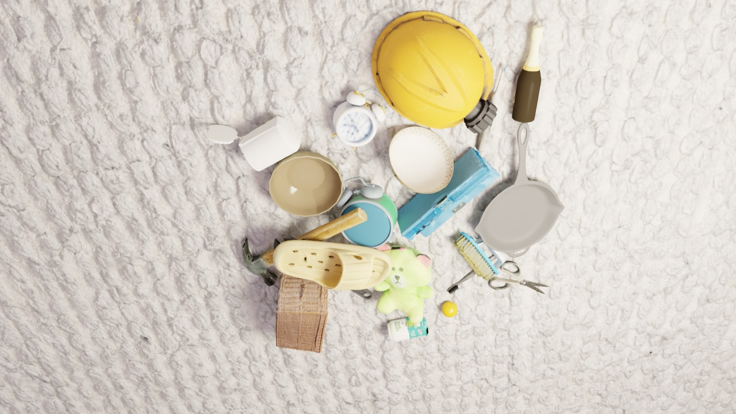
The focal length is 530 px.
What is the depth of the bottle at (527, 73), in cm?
102.5
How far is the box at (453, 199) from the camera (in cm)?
114.9
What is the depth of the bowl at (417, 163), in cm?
108.5
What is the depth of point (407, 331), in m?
1.339
